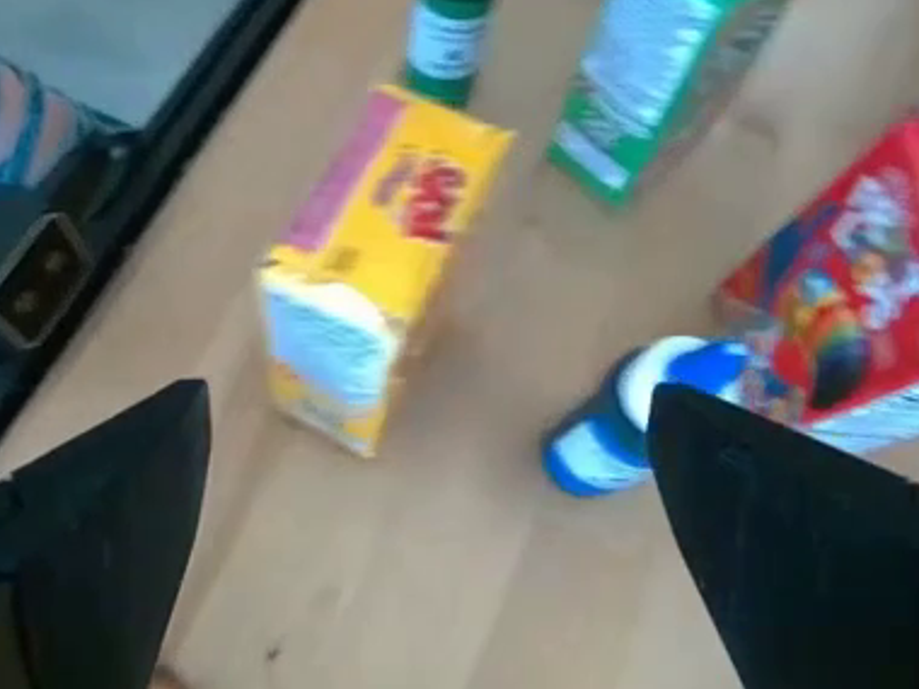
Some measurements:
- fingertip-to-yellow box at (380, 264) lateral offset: 0.7 cm to the left.
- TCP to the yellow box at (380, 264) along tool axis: 8.5 cm.
